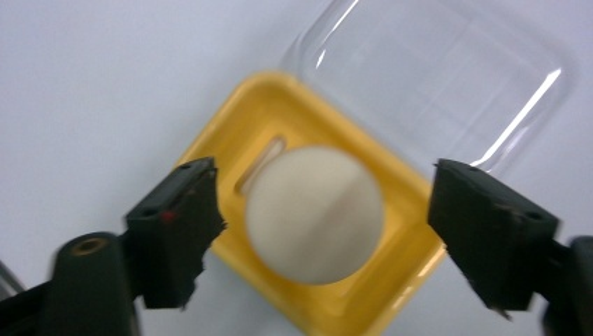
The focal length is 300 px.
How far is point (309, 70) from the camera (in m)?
0.185
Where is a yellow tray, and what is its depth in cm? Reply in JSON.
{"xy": [273, 109], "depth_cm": 17.2}
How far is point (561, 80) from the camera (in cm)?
16.9
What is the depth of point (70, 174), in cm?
20.1
